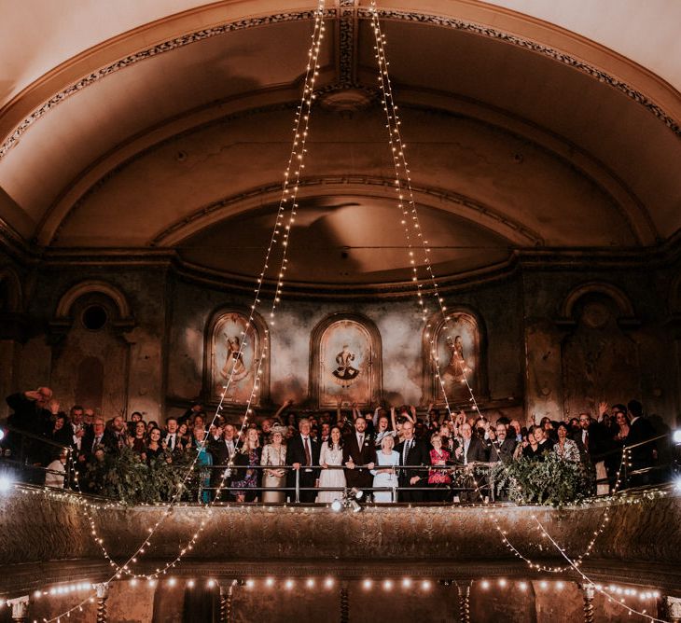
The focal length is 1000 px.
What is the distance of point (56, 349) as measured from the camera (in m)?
17.0

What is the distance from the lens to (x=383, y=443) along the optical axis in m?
13.4

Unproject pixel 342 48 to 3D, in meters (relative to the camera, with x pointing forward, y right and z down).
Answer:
(16.09, 0.04, -4.24)

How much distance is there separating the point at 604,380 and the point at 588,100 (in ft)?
15.2

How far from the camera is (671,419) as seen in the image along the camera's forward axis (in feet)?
53.2

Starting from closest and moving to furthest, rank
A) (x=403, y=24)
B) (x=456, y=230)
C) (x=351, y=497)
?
(x=351, y=497), (x=403, y=24), (x=456, y=230)

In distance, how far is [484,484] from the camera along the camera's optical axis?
13352 mm

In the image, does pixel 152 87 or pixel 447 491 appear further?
pixel 152 87

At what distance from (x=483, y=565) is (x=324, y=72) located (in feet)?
27.8

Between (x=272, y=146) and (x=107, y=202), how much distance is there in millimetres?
3087

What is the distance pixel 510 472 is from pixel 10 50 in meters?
8.76

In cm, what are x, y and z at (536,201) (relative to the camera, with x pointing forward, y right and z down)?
(1755, 346, -193)

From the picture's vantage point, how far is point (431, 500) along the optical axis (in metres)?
13.7

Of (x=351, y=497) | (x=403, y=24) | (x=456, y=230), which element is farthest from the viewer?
(x=456, y=230)

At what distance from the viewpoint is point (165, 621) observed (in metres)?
15.7

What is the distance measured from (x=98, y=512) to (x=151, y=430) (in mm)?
1349

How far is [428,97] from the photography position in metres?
17.5

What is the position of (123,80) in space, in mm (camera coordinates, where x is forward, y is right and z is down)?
(15625, -3404, -3623)

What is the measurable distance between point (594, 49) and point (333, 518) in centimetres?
778

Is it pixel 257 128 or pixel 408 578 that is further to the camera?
pixel 257 128

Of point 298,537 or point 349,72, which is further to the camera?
point 349,72

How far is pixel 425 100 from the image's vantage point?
1748cm

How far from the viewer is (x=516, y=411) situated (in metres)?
17.6
